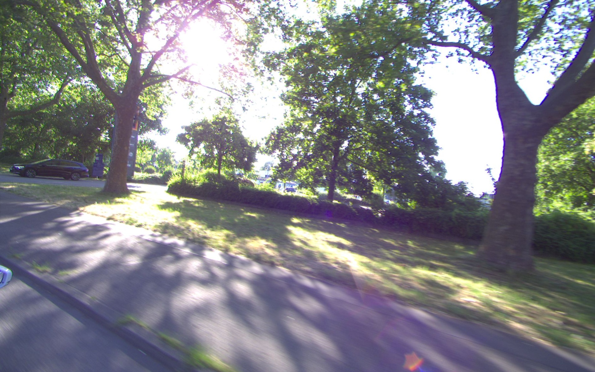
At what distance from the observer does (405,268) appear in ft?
22.2

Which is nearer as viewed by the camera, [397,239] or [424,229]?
[397,239]

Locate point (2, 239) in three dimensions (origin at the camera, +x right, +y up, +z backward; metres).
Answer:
(-5.70, -0.83, -5.89)

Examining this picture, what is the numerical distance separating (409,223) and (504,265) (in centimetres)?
749

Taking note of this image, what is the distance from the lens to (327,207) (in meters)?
16.6

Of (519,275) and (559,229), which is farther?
(559,229)

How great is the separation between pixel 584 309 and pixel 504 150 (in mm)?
3479

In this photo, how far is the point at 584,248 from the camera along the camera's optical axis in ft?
35.9

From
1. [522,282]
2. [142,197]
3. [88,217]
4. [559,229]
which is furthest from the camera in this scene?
[142,197]

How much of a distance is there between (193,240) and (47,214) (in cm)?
509

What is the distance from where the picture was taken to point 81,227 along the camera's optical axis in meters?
7.62

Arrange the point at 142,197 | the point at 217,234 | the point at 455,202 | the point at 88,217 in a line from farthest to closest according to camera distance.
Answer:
the point at 142,197 → the point at 455,202 → the point at 88,217 → the point at 217,234

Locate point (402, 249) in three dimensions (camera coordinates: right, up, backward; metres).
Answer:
(3.30, -1.69, -9.72)

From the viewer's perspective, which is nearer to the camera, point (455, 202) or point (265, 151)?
point (455, 202)

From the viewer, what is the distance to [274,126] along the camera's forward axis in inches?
698

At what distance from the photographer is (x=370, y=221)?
15.3 metres

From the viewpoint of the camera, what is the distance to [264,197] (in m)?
18.9

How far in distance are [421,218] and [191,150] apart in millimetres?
19024

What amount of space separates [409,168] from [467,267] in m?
9.45

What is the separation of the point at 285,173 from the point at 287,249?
49.5 ft

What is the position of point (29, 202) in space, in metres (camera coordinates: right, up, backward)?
(-9.62, -0.29, -10.91)

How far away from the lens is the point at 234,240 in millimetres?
7840

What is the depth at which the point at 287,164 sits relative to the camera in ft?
63.0
